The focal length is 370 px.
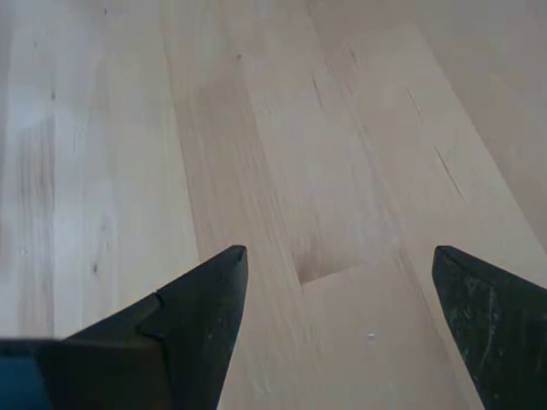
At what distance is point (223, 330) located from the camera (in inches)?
3.48

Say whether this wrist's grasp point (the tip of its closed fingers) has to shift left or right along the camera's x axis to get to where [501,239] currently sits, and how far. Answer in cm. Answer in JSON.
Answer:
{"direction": "right", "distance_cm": 6.7}

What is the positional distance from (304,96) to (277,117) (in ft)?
0.061

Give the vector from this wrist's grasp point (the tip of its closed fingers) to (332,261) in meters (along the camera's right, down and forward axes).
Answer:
(0.005, 0.006, 0.051)

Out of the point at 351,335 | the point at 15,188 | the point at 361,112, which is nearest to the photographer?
the point at 351,335

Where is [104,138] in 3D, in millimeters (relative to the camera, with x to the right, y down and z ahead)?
(-109, -43, 248)

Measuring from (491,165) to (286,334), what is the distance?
111 mm

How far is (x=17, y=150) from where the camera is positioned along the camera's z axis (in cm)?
28.3

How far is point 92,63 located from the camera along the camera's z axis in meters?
0.285

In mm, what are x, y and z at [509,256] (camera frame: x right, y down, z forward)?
(89, 20, 131)

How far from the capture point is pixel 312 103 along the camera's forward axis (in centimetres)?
19.2

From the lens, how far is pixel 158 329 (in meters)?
0.063

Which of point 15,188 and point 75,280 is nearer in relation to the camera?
point 75,280

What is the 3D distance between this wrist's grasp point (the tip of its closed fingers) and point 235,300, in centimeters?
3.3

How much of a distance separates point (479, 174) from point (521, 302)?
94 mm

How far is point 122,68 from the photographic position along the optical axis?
0.267 metres

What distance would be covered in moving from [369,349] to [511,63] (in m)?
0.139

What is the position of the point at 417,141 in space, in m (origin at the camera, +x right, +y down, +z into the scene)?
(0.065, -0.029, 0.162)

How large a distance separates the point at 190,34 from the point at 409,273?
0.208m

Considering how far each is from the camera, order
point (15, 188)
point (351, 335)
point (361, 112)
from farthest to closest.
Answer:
point (15, 188), point (361, 112), point (351, 335)

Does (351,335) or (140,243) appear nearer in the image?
(351,335)

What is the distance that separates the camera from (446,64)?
0.554 ft

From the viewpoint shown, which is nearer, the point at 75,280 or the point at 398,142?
the point at 398,142

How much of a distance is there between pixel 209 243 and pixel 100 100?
147 mm

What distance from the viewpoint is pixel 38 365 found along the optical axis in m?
0.038

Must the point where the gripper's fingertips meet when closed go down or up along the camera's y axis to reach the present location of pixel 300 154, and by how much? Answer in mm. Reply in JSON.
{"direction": "up", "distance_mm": 44}

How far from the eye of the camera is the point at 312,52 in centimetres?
20.4
